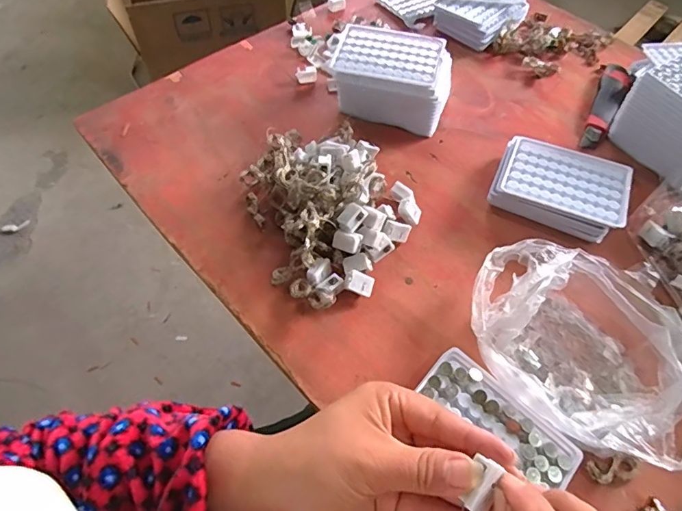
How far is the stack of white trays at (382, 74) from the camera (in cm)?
59.9
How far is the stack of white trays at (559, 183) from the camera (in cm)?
52.9
